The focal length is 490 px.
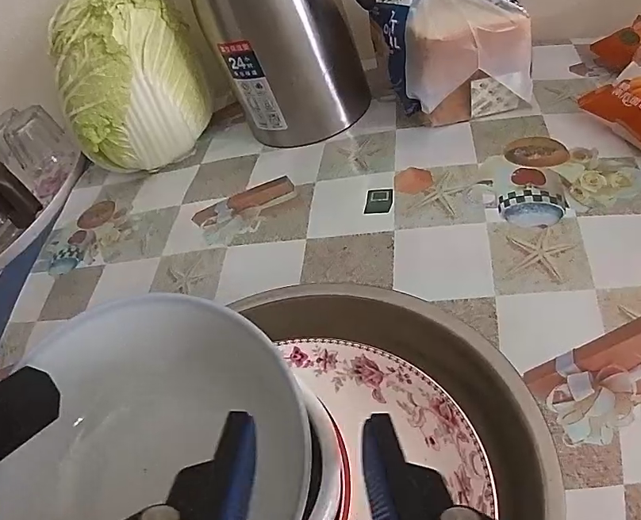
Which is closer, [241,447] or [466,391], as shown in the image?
[241,447]

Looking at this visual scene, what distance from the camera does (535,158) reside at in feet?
1.16

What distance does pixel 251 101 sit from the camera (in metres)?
0.43

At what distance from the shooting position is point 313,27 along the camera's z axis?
0.38m

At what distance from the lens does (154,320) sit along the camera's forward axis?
155 millimetres

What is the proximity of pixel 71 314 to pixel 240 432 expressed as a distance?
0.36 m

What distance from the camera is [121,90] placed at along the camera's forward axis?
0.40 meters

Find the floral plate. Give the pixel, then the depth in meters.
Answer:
[414,414], 0.219 meters

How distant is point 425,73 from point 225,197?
0.20 meters

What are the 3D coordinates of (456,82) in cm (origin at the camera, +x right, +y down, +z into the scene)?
(10.8, -14.3, 36.0)

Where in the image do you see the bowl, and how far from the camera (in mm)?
(168, 422), 154 mm

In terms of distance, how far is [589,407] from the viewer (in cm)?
23.0

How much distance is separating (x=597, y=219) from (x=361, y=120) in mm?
241

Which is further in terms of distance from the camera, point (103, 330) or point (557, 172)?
point (557, 172)

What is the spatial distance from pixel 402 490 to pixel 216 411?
0.08 m

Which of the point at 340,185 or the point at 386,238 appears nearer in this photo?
the point at 386,238

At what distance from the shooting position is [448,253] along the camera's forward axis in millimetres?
324

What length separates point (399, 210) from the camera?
35.9cm

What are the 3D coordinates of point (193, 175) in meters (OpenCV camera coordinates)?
(-0.127, -0.086, 0.476)
